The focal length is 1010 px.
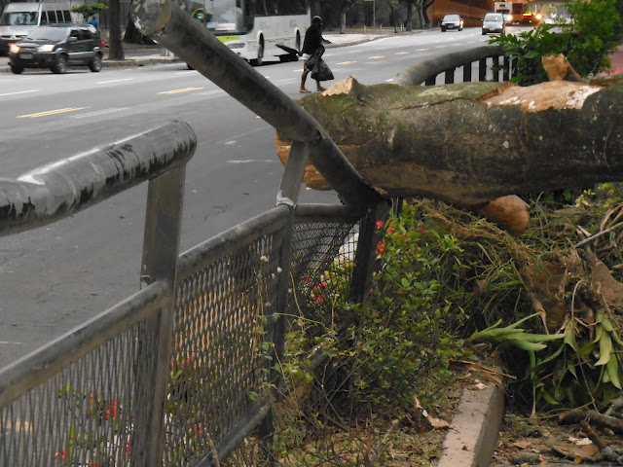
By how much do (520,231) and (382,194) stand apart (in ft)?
3.84

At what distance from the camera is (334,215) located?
3609 millimetres

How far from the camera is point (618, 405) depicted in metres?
4.47

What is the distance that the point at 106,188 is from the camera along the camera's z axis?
5.39 ft

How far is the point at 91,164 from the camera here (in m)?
1.60

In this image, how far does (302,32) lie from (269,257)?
39.9m

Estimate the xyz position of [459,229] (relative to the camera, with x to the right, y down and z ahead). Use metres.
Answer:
(0.73, -0.02, 4.92)

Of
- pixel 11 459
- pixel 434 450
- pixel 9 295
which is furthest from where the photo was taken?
pixel 9 295

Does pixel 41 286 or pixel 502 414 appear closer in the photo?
pixel 502 414

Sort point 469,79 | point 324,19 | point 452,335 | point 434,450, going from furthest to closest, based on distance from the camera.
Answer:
point 324,19 > point 469,79 > point 452,335 > point 434,450

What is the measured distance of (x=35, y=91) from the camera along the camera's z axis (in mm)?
23031

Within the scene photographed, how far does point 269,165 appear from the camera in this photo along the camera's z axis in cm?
1333

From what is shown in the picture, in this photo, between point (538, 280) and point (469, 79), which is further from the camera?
point (469, 79)

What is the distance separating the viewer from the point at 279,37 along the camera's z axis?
38.5 metres

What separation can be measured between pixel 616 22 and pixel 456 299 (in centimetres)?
648

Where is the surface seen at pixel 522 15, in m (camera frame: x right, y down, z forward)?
(14.68, -15.22, 70.19)

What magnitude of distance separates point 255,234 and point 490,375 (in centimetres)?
204

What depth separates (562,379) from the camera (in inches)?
180

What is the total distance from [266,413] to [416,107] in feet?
5.51

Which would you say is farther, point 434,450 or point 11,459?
point 434,450

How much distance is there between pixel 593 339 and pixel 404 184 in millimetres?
1179

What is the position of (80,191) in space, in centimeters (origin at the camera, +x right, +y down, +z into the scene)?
(-35, -6, 152)

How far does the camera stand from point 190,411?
246 centimetres
